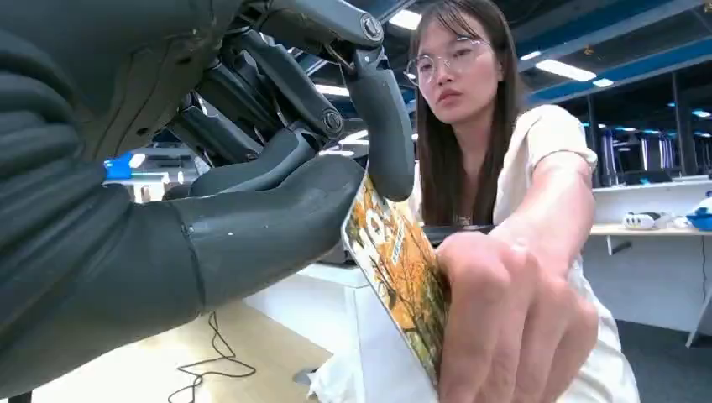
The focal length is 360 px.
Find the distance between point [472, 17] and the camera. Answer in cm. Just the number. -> 57.4
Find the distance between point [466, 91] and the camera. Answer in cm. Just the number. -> 59.4
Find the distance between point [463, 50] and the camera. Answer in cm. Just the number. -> 57.9
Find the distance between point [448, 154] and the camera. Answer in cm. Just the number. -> 67.2
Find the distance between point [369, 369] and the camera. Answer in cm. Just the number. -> 32.6
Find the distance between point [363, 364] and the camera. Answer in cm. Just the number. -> 32.3
